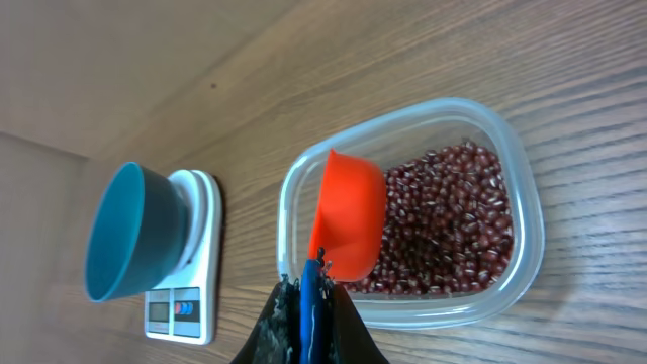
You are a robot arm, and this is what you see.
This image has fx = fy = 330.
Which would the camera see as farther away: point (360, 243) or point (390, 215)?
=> point (390, 215)
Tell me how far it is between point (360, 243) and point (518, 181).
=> 7.7 cm
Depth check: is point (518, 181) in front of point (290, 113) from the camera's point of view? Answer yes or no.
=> yes
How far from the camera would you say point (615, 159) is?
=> 18.3 cm
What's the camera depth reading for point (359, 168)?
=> 14.8 cm
